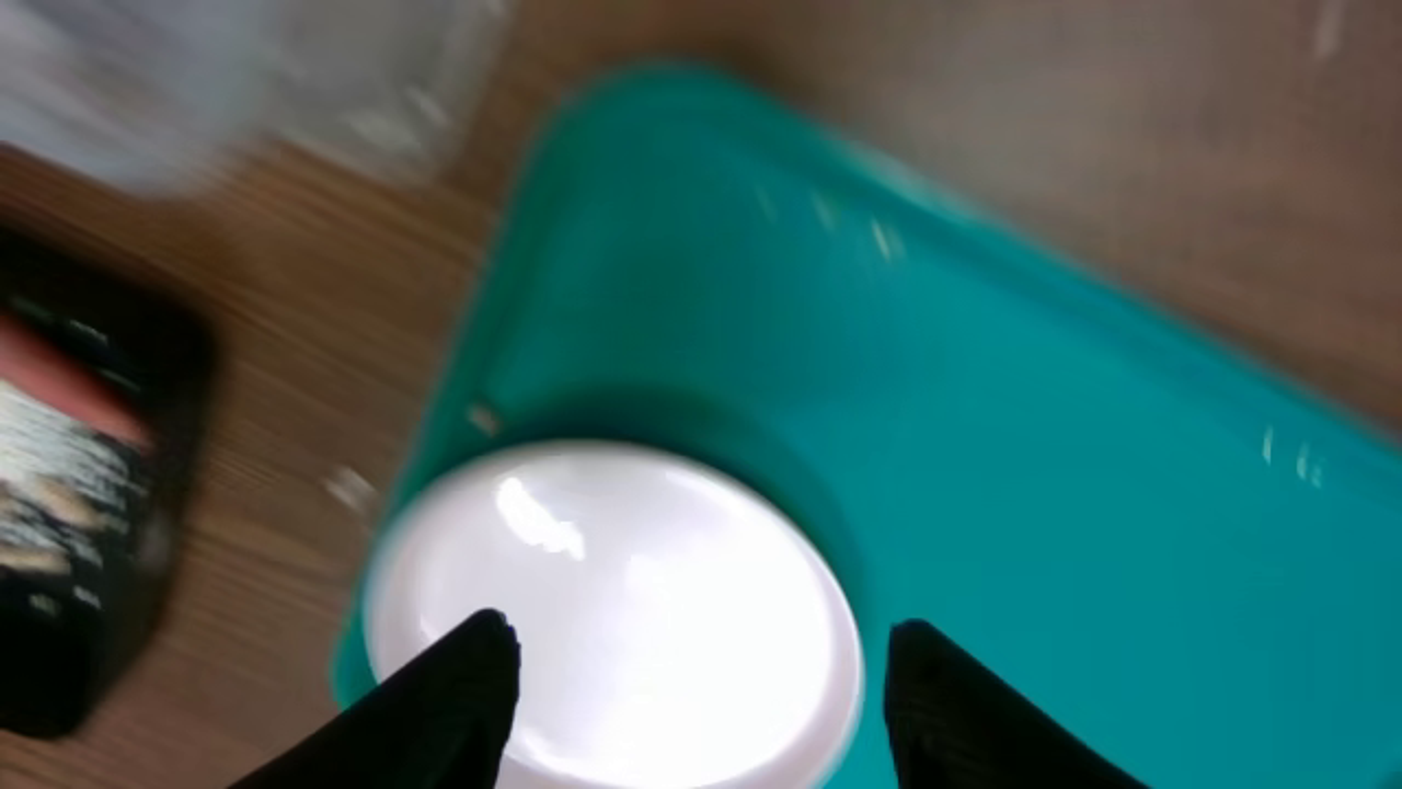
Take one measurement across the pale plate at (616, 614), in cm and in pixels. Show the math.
Physical size ≈ 18.0 cm
Edge pixels: (366, 614), (853, 614)
Size in pixels = 853 - 366 = 487 px
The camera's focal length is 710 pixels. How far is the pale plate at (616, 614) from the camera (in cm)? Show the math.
Distance = focal length · physical size / size in pixels = 710 · 18.0 / 487 = 26.2 cm
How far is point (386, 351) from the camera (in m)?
0.254
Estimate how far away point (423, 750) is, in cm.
6.7
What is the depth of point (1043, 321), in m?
0.230
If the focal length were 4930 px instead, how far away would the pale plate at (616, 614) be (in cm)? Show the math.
Distance = focal length · physical size / size in pixels = 4930 · 18.0 / 487 = 182.2 cm
